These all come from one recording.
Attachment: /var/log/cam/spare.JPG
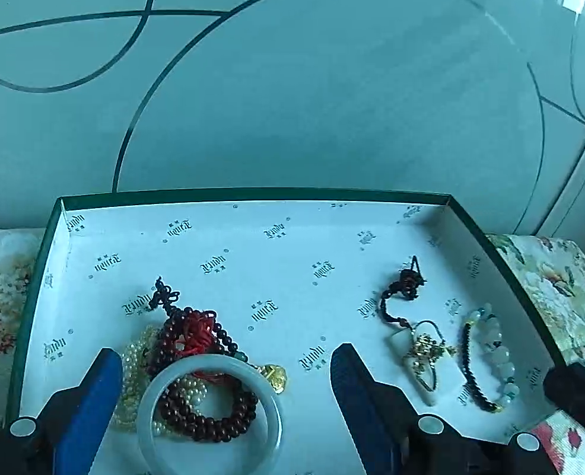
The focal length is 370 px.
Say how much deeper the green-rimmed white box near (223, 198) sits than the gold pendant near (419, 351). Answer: about 44 mm
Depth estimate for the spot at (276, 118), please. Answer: about 273 mm
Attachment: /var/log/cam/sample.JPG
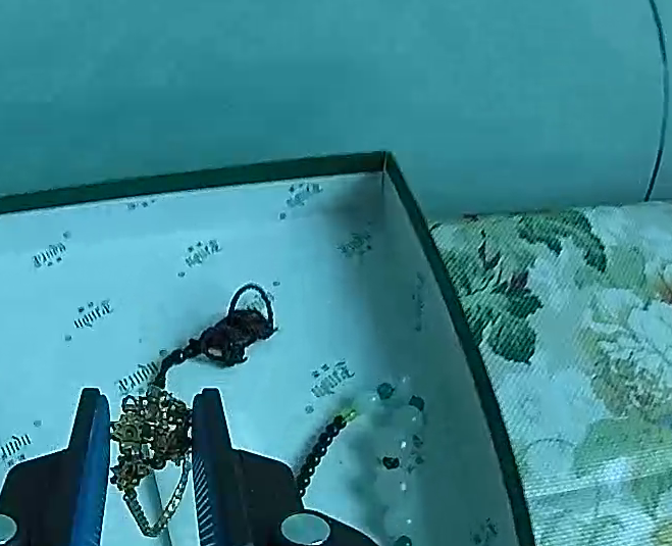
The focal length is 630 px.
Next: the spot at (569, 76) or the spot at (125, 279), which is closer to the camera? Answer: the spot at (125, 279)
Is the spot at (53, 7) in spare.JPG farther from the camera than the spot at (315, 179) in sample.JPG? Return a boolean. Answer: false
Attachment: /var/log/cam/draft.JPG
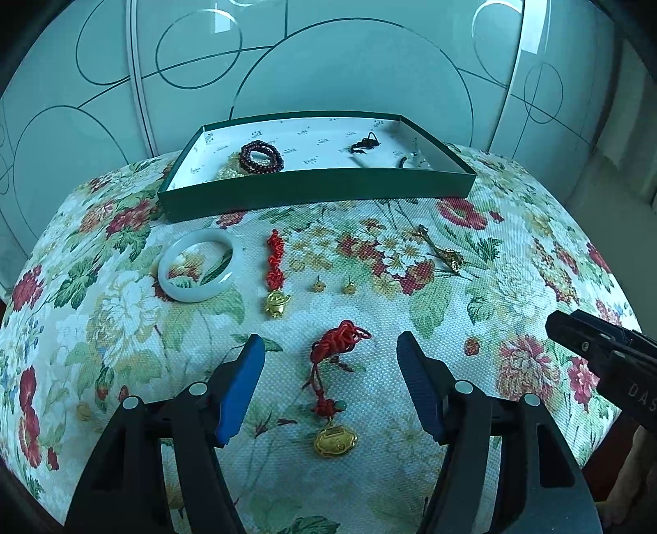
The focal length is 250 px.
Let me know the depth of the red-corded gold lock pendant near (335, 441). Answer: about 105 mm
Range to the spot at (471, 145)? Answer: about 454 mm
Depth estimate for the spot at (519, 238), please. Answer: about 228 mm
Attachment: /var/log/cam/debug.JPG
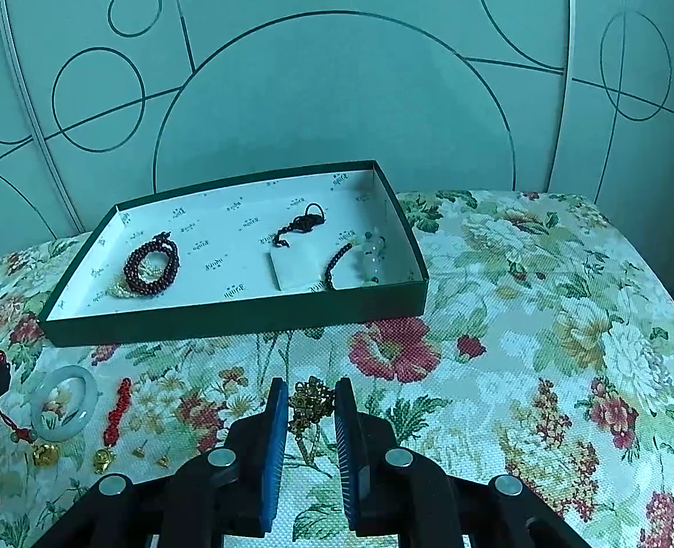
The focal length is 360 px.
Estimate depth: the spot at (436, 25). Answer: about 322 mm
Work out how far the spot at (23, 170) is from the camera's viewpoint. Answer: about 380 mm
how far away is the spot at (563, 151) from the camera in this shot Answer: about 417 mm
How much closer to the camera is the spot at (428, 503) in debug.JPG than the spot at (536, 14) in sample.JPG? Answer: 234 mm
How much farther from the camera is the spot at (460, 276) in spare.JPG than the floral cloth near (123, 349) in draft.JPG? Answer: 167 mm
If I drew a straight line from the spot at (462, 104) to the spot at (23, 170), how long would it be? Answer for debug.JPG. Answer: about 639 mm
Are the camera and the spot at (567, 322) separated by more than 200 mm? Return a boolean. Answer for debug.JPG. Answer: true
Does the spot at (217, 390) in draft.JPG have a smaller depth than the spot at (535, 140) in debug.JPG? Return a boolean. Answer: true
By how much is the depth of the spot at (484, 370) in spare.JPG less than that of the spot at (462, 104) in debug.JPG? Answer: 163 mm
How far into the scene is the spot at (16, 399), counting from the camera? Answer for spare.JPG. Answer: about 114 mm
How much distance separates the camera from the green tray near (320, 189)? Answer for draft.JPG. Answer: about 220 mm
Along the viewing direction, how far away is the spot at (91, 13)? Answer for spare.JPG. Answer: about 180 mm
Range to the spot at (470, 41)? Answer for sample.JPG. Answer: about 301 mm
